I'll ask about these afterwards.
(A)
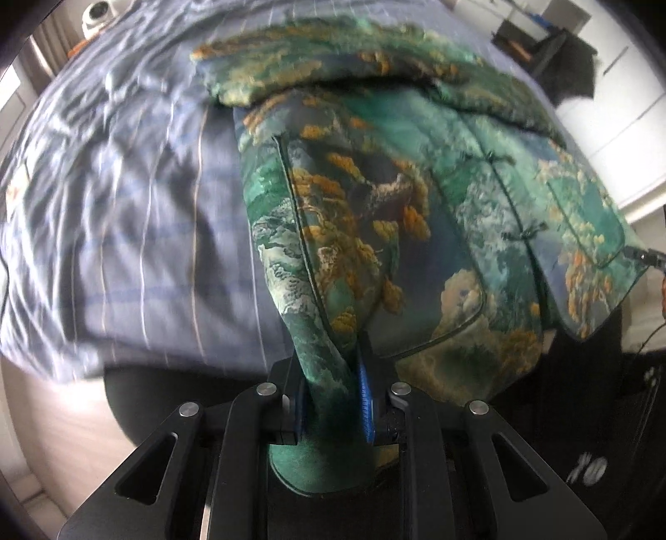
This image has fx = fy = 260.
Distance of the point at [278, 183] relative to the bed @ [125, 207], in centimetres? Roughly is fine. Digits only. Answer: 16
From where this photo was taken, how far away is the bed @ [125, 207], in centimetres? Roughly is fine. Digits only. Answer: 17
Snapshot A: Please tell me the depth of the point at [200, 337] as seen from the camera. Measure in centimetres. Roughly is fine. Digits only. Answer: 15
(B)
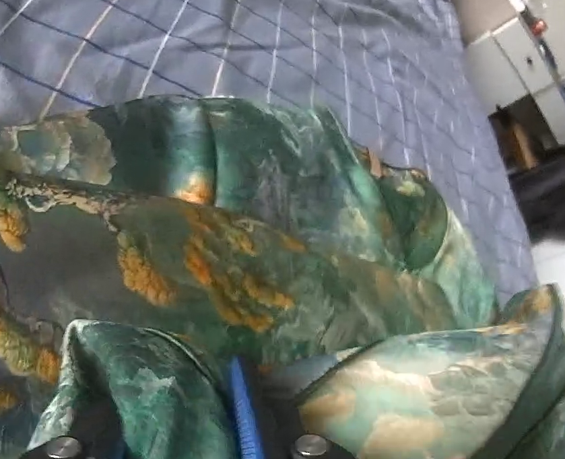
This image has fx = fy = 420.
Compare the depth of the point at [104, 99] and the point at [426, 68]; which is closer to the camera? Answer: point at [104, 99]
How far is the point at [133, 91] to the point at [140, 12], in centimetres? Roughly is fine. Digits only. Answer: 7
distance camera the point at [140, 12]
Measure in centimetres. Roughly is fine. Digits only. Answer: 25
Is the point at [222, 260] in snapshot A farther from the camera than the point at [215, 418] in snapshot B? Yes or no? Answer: Yes
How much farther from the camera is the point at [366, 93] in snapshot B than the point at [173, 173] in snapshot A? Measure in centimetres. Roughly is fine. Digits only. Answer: 25
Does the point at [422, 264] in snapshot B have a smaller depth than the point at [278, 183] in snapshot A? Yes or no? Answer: No
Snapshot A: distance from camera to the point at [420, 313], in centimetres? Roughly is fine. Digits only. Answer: 15
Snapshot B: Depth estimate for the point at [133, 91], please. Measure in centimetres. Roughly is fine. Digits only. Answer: 23
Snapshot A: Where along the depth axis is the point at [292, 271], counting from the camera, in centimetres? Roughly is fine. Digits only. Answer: 11
